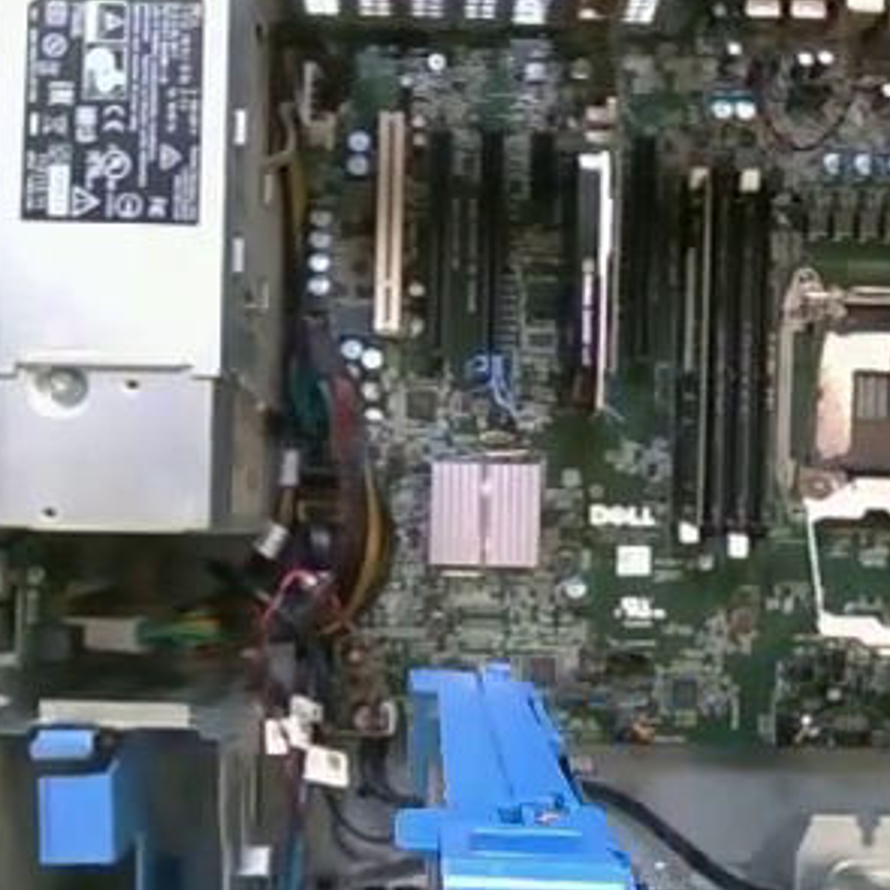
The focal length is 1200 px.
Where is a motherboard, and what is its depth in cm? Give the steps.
Location: (704, 327)
Opposite edges: (693, 739), (704, 15)
Size in pixels = sqrt((704 - 693)^2 + (739 - 15)^2) = 724 px
Physical size ≈ 29.5 cm
Distance = focal length * physical size / size in pixels = 1200 * 29.5 / 724 = 48.9 cm
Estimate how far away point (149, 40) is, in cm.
33.8
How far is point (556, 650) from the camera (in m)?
0.493
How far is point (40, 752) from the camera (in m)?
0.348
